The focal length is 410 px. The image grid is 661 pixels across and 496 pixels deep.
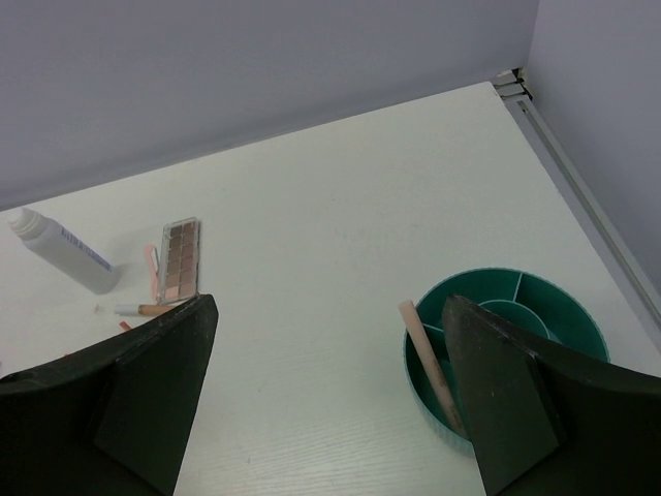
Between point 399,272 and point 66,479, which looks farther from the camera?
point 399,272

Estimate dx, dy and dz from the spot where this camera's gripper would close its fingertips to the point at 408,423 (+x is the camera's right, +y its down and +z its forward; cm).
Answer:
(7.7, 14.7, 23.5)

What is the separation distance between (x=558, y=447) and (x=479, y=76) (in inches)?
27.18

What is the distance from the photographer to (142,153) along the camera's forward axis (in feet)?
2.31

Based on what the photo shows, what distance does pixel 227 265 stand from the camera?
21.23 inches

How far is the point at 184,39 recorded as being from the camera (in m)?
0.55

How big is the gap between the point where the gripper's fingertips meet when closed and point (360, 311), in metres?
0.32

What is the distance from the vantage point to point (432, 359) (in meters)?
0.32

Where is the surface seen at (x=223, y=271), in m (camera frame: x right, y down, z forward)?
(-0.136, 0.033, 0.535)

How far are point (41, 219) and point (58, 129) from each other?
262 mm

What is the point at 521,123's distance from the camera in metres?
0.58

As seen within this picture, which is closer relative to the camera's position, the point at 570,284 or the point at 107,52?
the point at 570,284

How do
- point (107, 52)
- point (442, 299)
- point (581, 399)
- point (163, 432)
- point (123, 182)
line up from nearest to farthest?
point (581, 399) < point (163, 432) < point (442, 299) < point (107, 52) < point (123, 182)

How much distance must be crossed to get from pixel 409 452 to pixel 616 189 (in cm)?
38.6

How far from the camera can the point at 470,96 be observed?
0.61 metres

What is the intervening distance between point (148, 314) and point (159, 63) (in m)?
0.35

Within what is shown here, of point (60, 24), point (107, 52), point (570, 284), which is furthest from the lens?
point (107, 52)

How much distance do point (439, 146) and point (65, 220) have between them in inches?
23.90

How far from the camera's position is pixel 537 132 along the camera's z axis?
22.44 inches

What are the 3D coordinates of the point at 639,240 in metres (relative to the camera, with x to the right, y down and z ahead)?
(0.352, -0.007, 0.452)

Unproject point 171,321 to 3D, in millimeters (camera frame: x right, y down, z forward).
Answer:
(-43, 21, 113)

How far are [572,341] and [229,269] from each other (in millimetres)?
391

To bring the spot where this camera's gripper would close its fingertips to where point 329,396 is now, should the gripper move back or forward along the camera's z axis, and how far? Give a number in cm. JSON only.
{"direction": "forward", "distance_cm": 26.5}

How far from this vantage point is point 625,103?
440mm

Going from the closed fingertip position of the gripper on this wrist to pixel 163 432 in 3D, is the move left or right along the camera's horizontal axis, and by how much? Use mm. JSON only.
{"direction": "left", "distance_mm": 42}

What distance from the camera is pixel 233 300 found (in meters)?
0.51

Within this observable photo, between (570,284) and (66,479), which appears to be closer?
(66,479)
